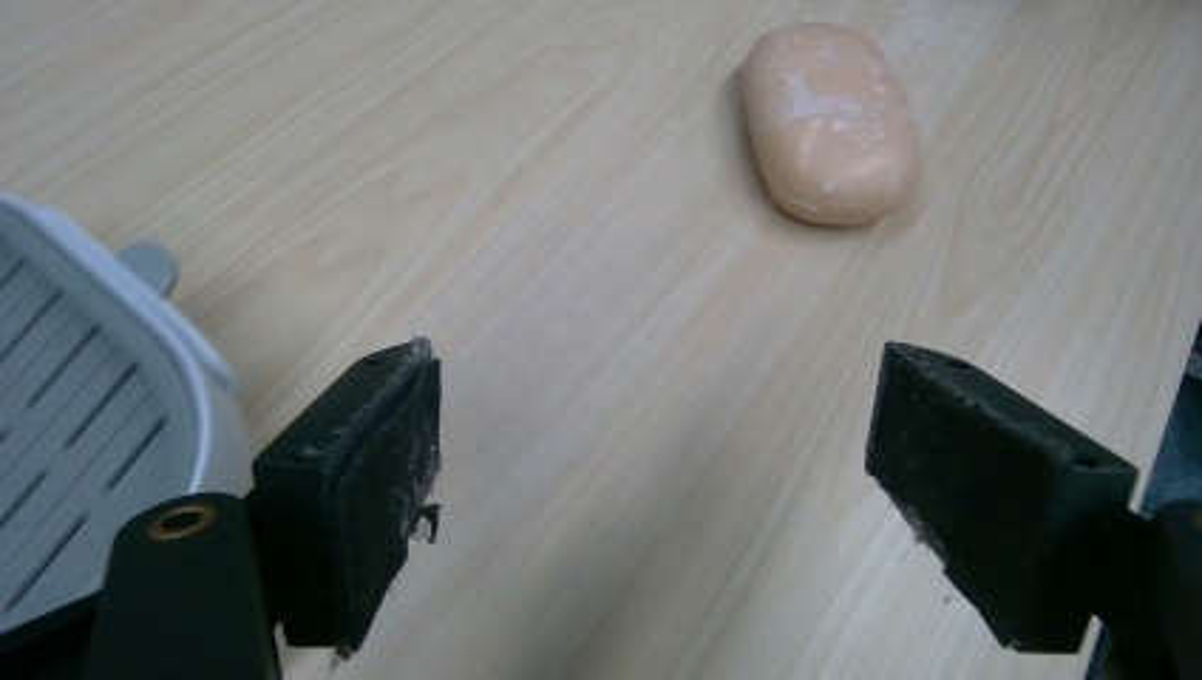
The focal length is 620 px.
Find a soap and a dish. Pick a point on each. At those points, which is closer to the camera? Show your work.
Soap: pixel (829, 120), depth ≈ 20.5 cm
Dish: pixel (89, 426), depth ≈ 13.9 cm
Depths: 13.9 < 20.5
Closer: dish
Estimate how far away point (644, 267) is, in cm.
21.0
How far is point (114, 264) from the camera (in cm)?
14.1
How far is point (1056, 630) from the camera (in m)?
0.068
